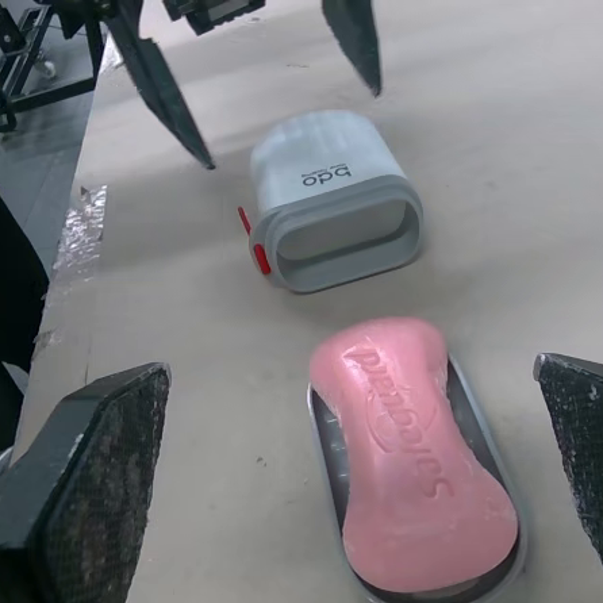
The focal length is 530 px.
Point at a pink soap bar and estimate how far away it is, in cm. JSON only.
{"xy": [431, 521], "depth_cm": 13.7}
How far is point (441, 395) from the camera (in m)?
0.162
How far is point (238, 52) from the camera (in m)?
0.391
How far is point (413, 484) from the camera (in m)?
0.142
